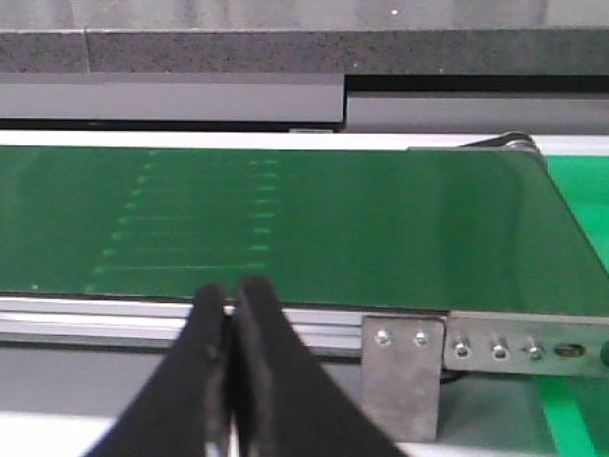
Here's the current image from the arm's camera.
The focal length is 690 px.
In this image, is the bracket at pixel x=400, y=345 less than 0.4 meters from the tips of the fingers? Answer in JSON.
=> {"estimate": true}
